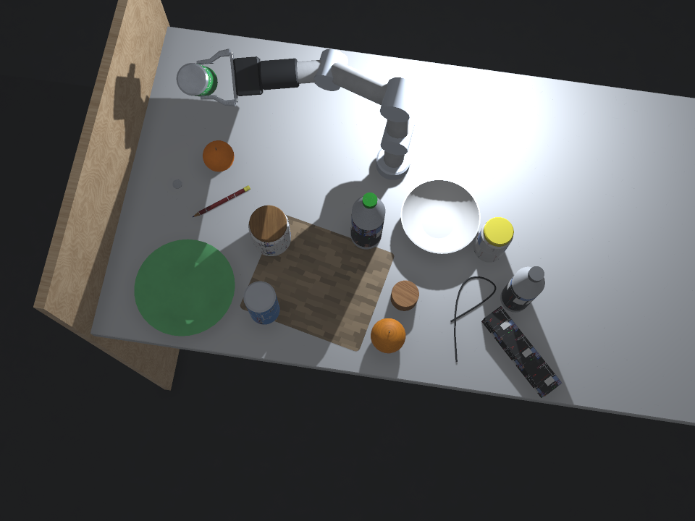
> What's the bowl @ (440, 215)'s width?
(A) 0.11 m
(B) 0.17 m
(B) 0.17 m
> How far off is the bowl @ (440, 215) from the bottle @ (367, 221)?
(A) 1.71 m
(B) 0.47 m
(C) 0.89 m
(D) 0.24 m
(D) 0.24 m
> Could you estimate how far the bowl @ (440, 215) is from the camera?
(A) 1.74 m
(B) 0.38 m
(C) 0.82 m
(A) 1.74 m
